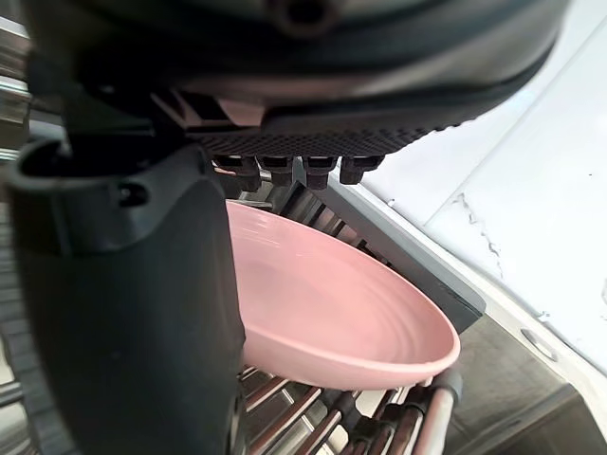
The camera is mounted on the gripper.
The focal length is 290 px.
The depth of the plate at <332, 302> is 21.0 cm.
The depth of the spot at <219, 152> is 6.9 cm.
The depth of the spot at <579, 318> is 28.5 cm.
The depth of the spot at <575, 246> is 28.7 cm.
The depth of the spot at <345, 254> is 24.3 cm.
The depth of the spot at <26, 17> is 4.3 cm.
